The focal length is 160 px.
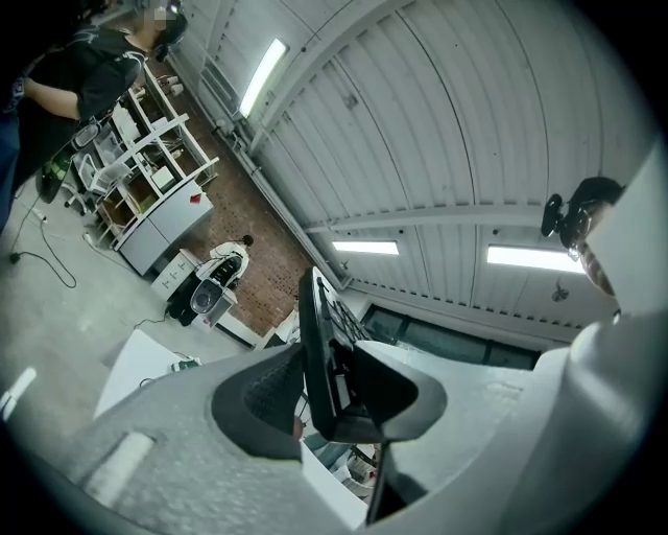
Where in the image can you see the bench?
[135,361]

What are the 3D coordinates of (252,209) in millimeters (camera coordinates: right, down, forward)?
(-1549, -1111, 2932)

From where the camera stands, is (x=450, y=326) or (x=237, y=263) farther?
(x=450, y=326)

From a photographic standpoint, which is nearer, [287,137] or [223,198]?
[287,137]

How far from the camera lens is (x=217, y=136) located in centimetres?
223.3

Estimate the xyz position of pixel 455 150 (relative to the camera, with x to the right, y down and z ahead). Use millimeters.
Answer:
(1135, -1014, 1001)

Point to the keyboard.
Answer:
[313,333]

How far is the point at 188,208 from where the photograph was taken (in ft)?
5.829

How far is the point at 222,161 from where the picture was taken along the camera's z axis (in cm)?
242.0

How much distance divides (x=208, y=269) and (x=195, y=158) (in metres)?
2.138

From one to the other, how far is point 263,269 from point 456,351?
162.49 inches

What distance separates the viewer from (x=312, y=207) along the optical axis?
117.49 inches

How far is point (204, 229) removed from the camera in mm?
2419

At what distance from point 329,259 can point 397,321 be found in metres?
2.293

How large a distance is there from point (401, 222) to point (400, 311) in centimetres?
230.7

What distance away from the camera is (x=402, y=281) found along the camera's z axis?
295.5 cm

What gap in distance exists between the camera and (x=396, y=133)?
1.221 m

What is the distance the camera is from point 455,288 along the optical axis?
2.143 metres

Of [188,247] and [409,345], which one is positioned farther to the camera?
[409,345]
